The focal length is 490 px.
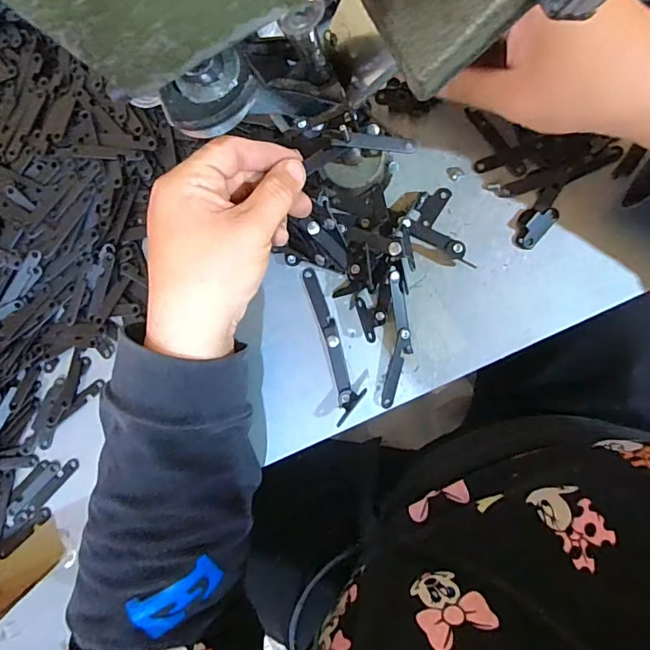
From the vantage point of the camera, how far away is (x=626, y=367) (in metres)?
0.447

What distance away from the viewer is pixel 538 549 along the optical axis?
0.294m

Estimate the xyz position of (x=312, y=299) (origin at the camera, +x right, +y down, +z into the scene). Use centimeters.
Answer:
(-0.8, -1.8, 32.3)

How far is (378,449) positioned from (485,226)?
30.3 centimetres

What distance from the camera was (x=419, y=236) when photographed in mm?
305

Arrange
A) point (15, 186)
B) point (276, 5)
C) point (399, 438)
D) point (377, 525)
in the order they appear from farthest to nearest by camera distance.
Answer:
point (399, 438) → point (377, 525) → point (15, 186) → point (276, 5)

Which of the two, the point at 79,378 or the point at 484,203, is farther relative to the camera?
the point at 79,378

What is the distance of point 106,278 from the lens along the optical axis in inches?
13.48

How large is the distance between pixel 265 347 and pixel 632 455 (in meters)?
0.240

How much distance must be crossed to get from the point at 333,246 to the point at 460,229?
0.081 m

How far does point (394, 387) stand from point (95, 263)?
0.723 feet

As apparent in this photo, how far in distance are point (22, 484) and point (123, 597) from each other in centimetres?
14.8

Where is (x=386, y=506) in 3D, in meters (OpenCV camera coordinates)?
(0.052, 0.150, 0.429)

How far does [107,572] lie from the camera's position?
27.5 centimetres

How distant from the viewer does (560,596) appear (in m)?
0.256

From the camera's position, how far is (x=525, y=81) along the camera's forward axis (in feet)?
0.750

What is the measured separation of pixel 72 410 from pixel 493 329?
294mm

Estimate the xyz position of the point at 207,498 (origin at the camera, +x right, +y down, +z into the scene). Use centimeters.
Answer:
(-6.4, 9.4, 28.2)

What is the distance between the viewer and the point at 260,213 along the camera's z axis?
252mm

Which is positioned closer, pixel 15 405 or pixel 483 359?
pixel 483 359

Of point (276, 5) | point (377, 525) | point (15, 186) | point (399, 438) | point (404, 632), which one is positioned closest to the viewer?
point (276, 5)

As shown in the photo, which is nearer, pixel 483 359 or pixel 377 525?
pixel 483 359

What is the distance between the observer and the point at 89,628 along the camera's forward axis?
0.280m
